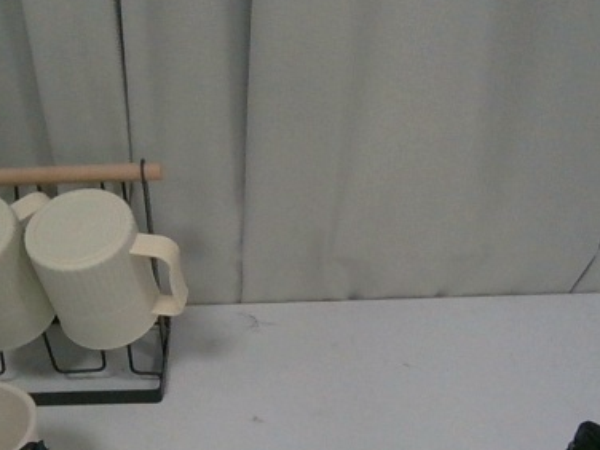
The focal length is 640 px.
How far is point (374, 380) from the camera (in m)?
0.532
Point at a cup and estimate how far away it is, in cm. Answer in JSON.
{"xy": [90, 254], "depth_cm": 41.5}
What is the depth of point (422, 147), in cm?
53.8
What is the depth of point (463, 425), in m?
0.484
